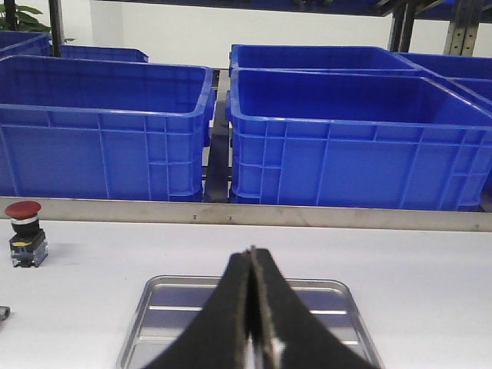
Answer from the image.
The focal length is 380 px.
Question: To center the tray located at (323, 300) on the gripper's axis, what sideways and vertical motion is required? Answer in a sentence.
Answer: The gripper should go 9 centimetres right and 22 centimetres down.

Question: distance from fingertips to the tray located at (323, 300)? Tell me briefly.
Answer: About 35 centimetres straight-line.

